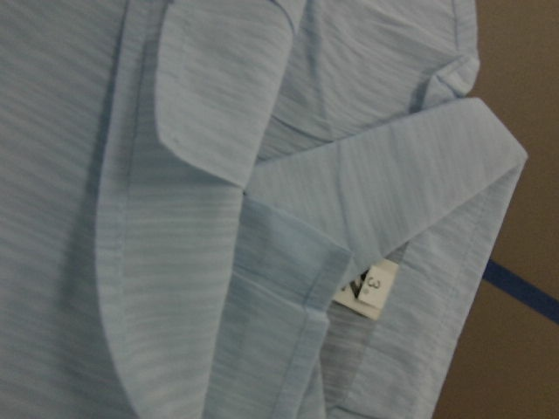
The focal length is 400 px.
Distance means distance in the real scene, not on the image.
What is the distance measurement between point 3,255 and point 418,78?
0.17 meters

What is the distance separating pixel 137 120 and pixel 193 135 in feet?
0.07

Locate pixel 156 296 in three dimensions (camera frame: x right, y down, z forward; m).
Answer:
(-0.042, 0.030, 0.138)

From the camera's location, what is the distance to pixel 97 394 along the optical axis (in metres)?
0.14

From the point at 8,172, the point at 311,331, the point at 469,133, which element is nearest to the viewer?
the point at 8,172

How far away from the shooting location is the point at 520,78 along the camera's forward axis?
197 mm

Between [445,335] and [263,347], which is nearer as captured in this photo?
[263,347]

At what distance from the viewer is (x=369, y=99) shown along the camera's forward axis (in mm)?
174

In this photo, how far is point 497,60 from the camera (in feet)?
0.64

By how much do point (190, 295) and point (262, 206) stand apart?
0.04 metres

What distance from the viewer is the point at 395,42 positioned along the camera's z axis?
0.18 metres

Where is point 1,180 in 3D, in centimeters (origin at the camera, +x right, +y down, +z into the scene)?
(-9.0, -0.9, 13.0)

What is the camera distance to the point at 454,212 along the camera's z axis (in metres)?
0.18

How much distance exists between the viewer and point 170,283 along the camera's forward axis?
0.14 m

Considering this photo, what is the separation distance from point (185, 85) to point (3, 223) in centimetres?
7.5

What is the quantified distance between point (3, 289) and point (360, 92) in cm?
15.1

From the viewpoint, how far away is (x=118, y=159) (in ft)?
0.46

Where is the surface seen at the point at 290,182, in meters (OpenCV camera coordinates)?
(0.004, -0.010, 0.160)

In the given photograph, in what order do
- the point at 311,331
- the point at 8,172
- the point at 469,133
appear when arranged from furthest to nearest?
the point at 469,133 > the point at 311,331 > the point at 8,172

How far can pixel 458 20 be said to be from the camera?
189mm

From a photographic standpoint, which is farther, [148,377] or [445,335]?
[445,335]

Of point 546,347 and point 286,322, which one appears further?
point 546,347

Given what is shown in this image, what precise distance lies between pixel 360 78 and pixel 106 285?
0.13m
